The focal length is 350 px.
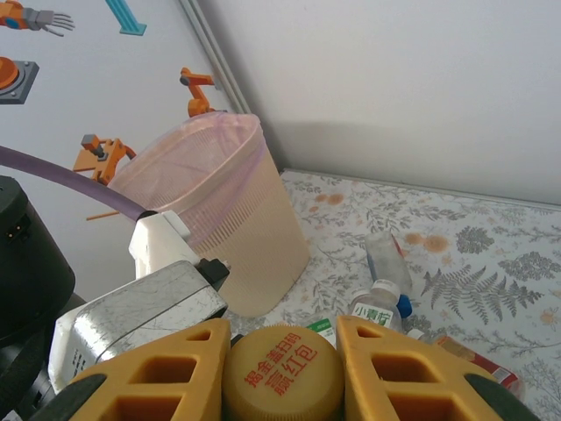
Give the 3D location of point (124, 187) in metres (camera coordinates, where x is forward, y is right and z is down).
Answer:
(0.611, -0.278, -0.040)

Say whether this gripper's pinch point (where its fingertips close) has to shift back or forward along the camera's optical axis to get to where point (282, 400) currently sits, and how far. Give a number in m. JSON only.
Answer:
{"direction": "back", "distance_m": 0.022}

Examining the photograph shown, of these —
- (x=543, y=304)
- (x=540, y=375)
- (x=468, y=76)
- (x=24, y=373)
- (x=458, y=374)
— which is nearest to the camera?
(x=458, y=374)

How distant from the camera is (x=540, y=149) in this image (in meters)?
0.561

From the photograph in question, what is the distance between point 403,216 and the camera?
2.250 ft

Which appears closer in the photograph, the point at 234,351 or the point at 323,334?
the point at 234,351

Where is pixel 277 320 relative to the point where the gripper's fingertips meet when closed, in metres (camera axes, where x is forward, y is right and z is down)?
(0.526, -0.008, 0.165)

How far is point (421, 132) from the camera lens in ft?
2.244

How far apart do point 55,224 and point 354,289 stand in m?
0.590

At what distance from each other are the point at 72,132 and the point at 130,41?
0.742 ft

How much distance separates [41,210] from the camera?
0.662 m

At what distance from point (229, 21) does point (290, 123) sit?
286 mm

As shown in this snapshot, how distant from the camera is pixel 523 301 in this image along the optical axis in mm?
477

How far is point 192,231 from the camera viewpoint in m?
0.487

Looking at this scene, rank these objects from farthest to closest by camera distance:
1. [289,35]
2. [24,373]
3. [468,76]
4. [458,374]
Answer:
[289,35]
[468,76]
[24,373]
[458,374]

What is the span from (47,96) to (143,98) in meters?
0.182

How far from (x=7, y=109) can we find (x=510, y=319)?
2.839 ft

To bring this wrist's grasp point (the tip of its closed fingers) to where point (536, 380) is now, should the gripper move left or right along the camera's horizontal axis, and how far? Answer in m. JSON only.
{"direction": "right", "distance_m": 0.302}

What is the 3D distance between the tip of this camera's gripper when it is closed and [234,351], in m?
0.016

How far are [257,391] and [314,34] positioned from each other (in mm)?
735

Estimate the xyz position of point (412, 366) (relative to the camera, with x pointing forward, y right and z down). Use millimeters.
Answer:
(72, 27, 33)

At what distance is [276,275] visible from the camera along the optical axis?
62.4 cm

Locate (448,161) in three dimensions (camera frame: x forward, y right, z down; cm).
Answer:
(68.8, 33.4, -9.6)

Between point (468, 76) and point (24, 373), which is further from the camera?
point (468, 76)

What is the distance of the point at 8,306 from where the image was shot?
5.78 inches

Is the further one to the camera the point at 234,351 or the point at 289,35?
the point at 289,35

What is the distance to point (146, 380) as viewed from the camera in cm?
7.1
